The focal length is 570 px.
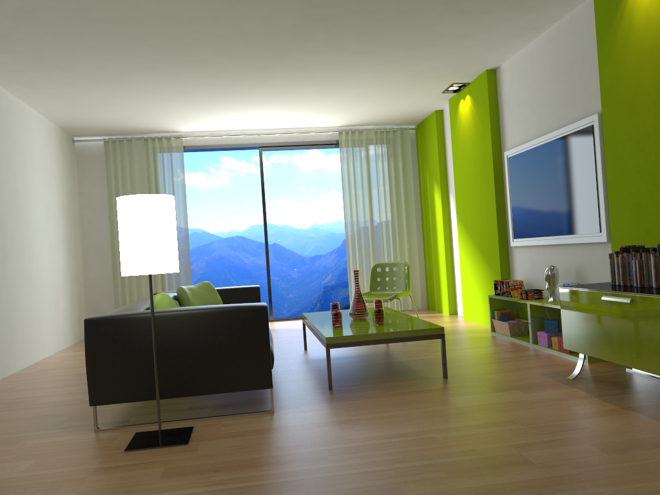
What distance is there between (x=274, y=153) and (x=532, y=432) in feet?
39.8

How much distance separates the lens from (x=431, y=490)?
2.09 metres

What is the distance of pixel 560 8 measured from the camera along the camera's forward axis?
4342 mm

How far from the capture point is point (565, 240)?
15.3 feet

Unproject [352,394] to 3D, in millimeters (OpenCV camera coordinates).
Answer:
(140, 921, 3592)

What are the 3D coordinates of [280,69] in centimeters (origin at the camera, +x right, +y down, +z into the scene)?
(-46, -166, 533)

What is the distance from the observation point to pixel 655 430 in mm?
2573

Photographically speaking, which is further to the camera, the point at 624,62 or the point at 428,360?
the point at 428,360

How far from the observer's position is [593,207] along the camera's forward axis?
4256 mm

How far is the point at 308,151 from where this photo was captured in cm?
1420

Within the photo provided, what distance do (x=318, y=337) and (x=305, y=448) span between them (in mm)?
1552

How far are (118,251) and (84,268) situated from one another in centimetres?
53

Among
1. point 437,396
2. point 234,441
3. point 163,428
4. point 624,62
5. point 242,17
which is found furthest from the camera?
point 242,17

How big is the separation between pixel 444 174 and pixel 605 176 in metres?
3.29

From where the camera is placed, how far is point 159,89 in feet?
18.7

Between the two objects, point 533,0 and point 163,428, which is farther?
point 533,0

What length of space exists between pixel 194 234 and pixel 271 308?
6.33 metres

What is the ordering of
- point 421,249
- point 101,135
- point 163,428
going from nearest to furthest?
point 163,428, point 101,135, point 421,249

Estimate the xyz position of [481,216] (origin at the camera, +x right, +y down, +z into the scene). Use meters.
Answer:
(1.62, -0.33, 6.12)

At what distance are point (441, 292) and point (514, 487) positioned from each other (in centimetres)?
554

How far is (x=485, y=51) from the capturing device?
17.1ft

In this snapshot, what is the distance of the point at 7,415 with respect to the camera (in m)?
3.64

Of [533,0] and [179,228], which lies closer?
[533,0]
